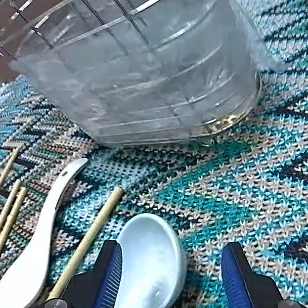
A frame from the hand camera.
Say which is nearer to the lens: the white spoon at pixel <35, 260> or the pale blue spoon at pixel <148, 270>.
the pale blue spoon
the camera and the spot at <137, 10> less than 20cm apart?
yes
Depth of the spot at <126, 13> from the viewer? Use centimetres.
about 12.0cm
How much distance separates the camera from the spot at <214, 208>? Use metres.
about 0.154m
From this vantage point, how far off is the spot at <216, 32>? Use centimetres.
about 13.5cm
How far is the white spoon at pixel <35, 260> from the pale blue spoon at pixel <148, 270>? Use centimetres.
about 9.6cm
